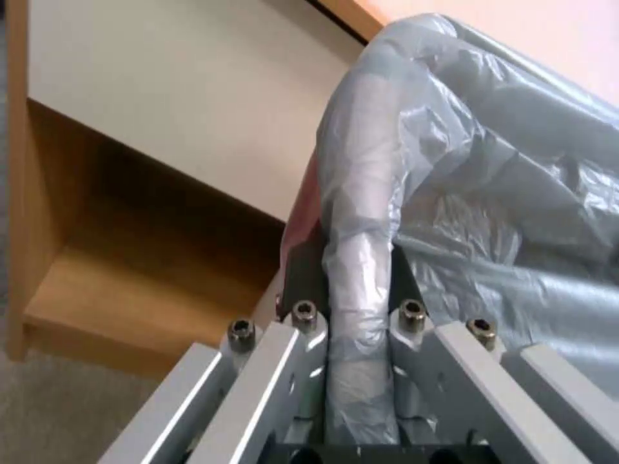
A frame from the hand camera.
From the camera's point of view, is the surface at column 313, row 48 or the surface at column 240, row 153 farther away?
Comparing how far the surface at column 240, row 153 and the surface at column 313, row 48 are from the camera, the farther is the surface at column 240, row 153.
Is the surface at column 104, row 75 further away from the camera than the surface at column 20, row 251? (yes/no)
No.
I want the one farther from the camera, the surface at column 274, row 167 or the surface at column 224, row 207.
Between the surface at column 274, row 167 and the surface at column 224, row 207, the one lying at greater depth is the surface at column 224, row 207.
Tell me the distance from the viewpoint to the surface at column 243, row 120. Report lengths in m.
The camera is separated from the surface at column 243, row 120 by 0.258 m.
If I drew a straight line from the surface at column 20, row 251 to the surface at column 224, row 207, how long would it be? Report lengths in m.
Taking depth into account, the surface at column 20, row 251 and the surface at column 224, row 207 are 0.353 m apart.
